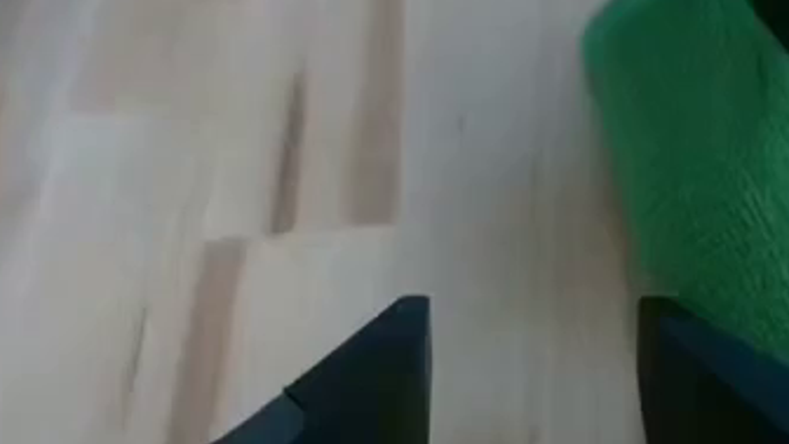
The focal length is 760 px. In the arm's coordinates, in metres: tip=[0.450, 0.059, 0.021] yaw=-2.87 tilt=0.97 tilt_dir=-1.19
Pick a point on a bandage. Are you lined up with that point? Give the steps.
Bandage: pixel (783, 243)
Spot straight below the gripper: (552, 394)
Error right in the image ~ 0.031 m
Error up in the image ~ 0.004 m
Image right, in the arm's axes = (cos(yaw), sin(yaw)) = (cos(-2.87), sin(-2.87)) = (-0.963, -0.268)
Image up, in the arm's axes = (-sin(yaw), cos(yaw)) = (0.268, -0.963)
Move = error right * image right + error up * image up = 0.031 * (-0.963, -0.268) + 0.004 * (0.268, -0.963) = (-0.029, -0.012) m
Goal = tip + move = (0.450, 0.059) + (-0.029, -0.012) = (0.421, 0.047) m
Length of the move = sqrt((-0.029)**2 + (-0.012)**2) = 0.031 m
Lined up (within 0.02 m)? 0.031 >= 0.02, so no
